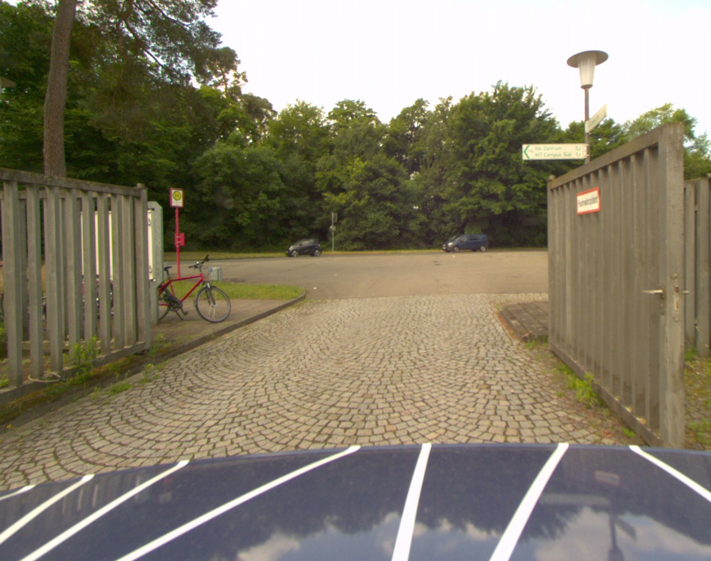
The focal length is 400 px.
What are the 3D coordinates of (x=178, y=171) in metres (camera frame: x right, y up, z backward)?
(-16.33, 10.54, -41.16)

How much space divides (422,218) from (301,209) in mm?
14035

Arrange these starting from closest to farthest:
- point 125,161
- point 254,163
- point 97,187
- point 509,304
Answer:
point 509,304, point 97,187, point 125,161, point 254,163

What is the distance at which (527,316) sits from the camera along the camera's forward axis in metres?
7.33

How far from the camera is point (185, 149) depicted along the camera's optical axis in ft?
140

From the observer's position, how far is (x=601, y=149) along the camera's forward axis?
42.9 metres

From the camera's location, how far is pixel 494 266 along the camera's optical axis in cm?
2050

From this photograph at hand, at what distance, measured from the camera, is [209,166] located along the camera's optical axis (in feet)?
128

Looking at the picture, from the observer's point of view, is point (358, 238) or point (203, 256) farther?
point (358, 238)

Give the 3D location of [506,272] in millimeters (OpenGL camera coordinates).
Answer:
(6996, 348, -17769)

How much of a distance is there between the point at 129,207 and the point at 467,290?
9.13 m

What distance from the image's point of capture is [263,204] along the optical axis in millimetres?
40709

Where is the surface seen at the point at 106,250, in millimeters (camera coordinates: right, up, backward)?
(-3045, 406, -5703)

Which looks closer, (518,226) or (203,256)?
(203,256)

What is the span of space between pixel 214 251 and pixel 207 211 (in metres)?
4.77

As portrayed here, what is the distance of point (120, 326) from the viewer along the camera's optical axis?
18.7 ft

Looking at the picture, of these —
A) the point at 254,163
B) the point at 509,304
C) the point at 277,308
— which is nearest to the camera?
the point at 509,304

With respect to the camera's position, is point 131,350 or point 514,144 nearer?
point 131,350

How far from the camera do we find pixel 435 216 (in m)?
47.5

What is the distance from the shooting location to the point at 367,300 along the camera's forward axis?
37.9 ft

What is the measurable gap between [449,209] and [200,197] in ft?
82.8

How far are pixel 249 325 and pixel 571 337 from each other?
21.0ft

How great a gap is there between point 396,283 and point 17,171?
33.8 m
